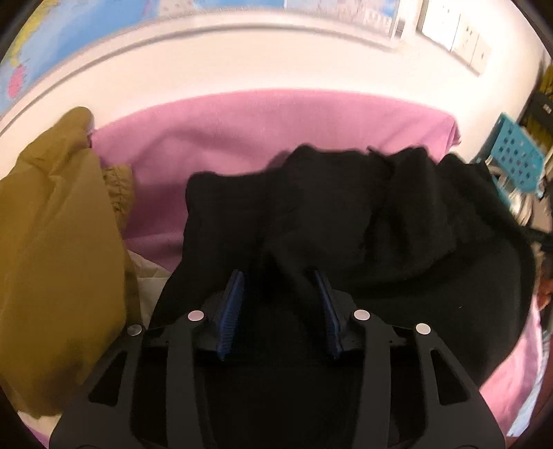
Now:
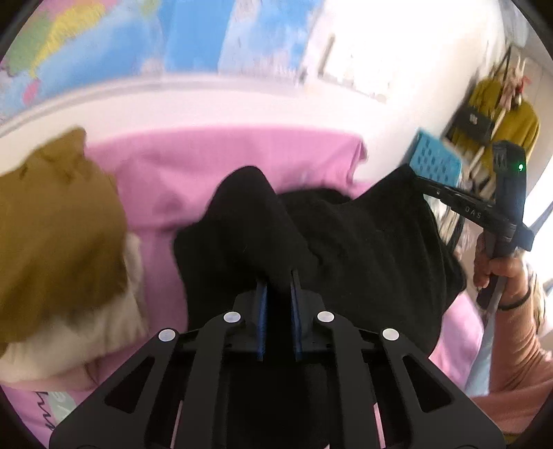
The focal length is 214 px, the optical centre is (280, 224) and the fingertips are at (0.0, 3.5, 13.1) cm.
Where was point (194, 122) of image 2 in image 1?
[247, 83]
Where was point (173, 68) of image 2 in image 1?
[211, 2]
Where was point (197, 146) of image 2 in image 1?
[254, 120]
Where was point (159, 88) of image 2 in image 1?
[191, 34]
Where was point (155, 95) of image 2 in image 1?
[185, 43]
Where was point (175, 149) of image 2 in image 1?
[220, 123]
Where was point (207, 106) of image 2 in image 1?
[266, 59]
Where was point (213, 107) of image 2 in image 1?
[275, 61]
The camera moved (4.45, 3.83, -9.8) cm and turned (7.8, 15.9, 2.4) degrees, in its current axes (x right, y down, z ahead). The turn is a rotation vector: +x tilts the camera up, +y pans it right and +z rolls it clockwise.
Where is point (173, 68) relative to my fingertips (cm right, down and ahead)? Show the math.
In image 1: (211, 2)
Lens distortion: too large to triangulate
Depth by eye ≈ 18.2 cm
Right of the camera ≈ -12.9 cm
Down from the camera ≈ -18.8 cm
From the fingertips = (right, down, depth) - fingertips = (-12.9, -18.8, 18.2) - (0.0, 3.5, 13.1) = (-12.9, -22.3, 5.1) cm
Would closing now pinch that exact spot? no
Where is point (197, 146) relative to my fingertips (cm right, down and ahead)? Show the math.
In image 1: (254, 120)
Lens distortion: too large to triangulate
Depth by eye ≈ 28.4 cm
Right of the camera ≈ -12.3 cm
Down from the camera ≈ -11.4 cm
From the fingertips = (right, down, depth) - fingertips = (-12.3, -11.4, 28.4) - (0.0, 3.5, 13.1) = (-12.3, -14.9, 15.3) cm
Would closing now pinch that exact spot? no
